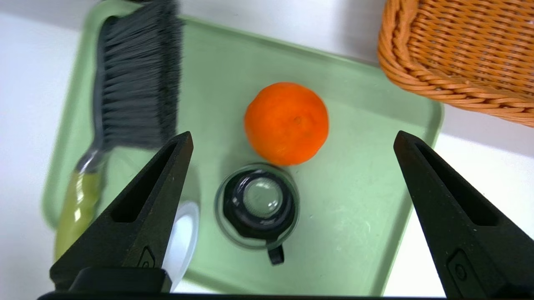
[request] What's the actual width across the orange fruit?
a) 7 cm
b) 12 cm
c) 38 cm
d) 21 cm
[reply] a)
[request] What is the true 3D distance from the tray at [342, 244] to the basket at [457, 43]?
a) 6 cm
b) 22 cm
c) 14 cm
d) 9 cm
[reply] b)
